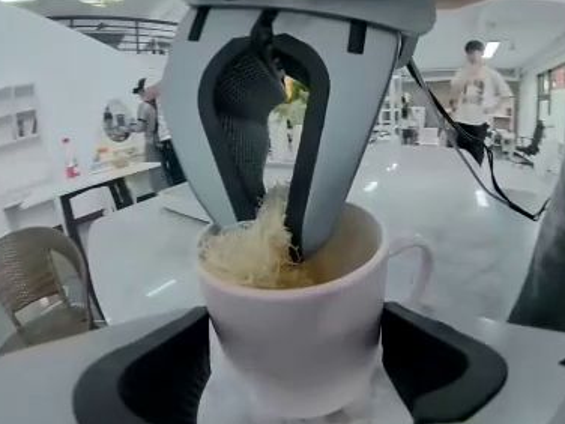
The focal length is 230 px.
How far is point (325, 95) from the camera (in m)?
0.074
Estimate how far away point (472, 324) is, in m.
0.128
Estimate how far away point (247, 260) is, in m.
0.078
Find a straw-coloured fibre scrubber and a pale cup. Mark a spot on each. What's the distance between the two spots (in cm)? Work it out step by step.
Straw-coloured fibre scrubber: at (250, 253), depth ≈ 7.9 cm
Pale cup: at (298, 346), depth ≈ 6.5 cm
Offset in the image plane ≈ 3.3 cm
Depth offset = 7.9 − 6.5 = 1.4 cm
Distance = √(offset in the image plane² + depth offset²) = √(3.3² + 1.4²) = 3.6 cm
